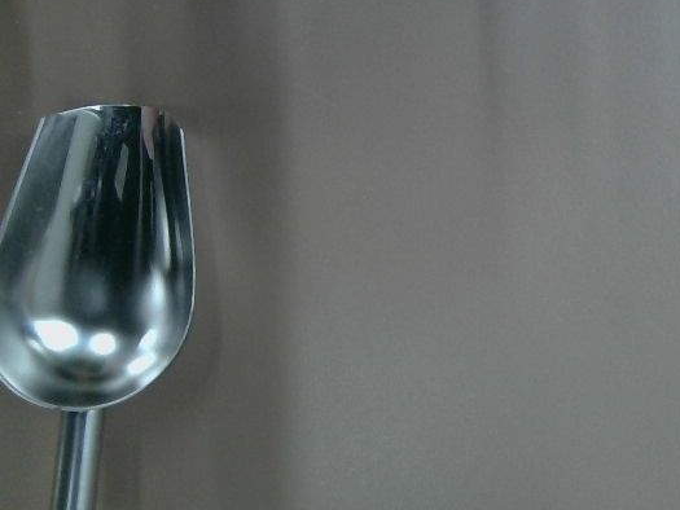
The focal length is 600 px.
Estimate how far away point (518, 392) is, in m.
0.324
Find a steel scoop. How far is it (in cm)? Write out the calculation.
Position in the image: (97, 264)
Endpoints: (97, 105), (97, 461)
Span in the image = 461 - 105 = 356 px
Actual span ≈ 16.9 cm
Distance from the camera = focal length · actual span / span in the image = 600 · 16.9 / 356 = 28.5 cm
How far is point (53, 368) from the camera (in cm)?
27.3
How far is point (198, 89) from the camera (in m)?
0.313
